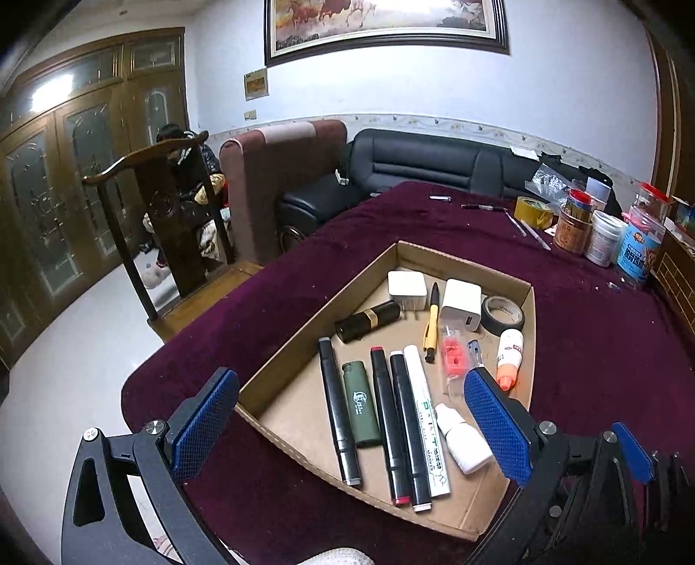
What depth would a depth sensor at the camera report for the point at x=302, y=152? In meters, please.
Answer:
~1.364 meters
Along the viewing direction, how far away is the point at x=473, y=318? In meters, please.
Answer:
~0.261 meters
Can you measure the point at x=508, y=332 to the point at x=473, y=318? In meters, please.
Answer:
~0.042 meters
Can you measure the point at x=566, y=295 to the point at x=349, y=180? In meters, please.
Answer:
~1.476 meters
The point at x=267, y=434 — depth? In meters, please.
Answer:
~0.157 meters
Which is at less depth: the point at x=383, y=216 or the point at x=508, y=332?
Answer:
the point at x=508, y=332
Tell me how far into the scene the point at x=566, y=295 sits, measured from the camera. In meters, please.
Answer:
~0.316 meters
